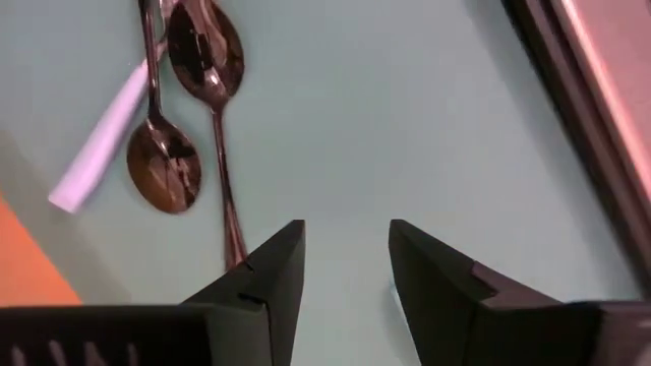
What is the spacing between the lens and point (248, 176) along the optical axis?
0.203 metres

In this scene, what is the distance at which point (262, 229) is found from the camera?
0.208 m

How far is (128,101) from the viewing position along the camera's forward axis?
18.8 cm

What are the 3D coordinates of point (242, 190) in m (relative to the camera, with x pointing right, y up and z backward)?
(-0.051, -0.005, -0.204)

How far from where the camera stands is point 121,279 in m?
0.203

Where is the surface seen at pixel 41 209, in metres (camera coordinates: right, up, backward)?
(-0.168, -0.016, -0.193)

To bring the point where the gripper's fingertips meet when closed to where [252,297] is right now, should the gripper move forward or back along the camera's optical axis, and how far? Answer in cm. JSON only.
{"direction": "back", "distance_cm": 5.0}

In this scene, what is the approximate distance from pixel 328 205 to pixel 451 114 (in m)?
0.097

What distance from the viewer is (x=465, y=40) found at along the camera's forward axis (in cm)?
20.4

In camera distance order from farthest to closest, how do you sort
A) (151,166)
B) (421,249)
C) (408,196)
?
(408,196) > (151,166) > (421,249)

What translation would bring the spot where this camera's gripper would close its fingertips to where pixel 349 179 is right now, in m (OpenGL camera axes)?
(0.004, 0.021, -0.100)

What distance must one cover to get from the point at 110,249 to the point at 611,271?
338mm

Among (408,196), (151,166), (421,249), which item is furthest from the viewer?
(408,196)

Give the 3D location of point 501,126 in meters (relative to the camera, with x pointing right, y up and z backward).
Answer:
(0.114, 0.036, -0.213)

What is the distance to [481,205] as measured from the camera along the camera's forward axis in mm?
219

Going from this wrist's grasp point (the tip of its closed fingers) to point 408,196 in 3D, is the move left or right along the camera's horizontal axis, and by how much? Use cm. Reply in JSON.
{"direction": "right", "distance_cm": 4.2}

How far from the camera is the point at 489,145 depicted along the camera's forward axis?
0.214 metres

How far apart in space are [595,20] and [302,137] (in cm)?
19.4

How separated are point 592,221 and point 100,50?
0.331 meters

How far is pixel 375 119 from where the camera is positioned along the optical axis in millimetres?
206

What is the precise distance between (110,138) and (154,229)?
0.058m

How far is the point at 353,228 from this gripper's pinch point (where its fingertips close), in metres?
0.105

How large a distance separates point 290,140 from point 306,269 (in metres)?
0.083

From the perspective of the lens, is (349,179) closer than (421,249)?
No

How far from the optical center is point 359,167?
0.684 ft

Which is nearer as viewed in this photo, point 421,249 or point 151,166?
point 421,249

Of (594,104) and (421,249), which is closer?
(421,249)
